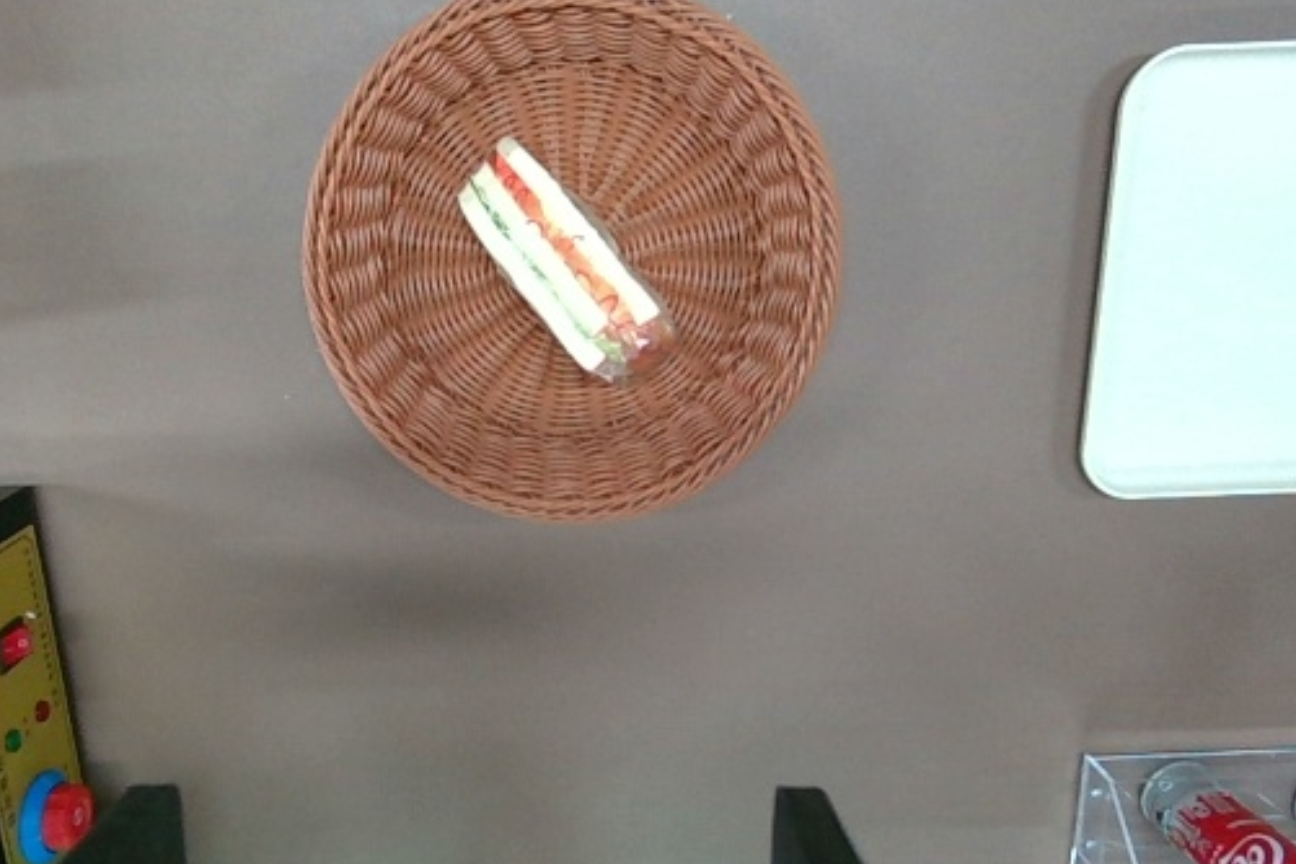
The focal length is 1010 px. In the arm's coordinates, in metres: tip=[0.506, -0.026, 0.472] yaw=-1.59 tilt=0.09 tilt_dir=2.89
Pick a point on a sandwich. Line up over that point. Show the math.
Sandwich: at (560, 265)
Spot straight below the gripper: (551, 375)
Offset right in the image ≈ 0.007 m
Offset up in the image ≈ 0.069 m
Image right, in the arm's axes = (cos(yaw), sin(yaw)) = (cos(-1.59), sin(-1.59)) = (-0.019, -1.000)
Image up, in the arm's axes = (-sin(yaw), cos(yaw)) = (1.000, -0.019)
Move = offset right × image right + offset up × image up = 0.007 × (-0.019, -1.000) + 0.069 × (1.000, -0.019) = (0.069, -0.008) m
Target = tip + move = (0.506, -0.026) + (0.069, -0.008) = (0.575, -0.034) m
Length of the move = √(0.069² + (-0.008)²) = 0.069 m
Lined up before the move (within 0.02 m)? 0.069 ≥ 0.02, so no
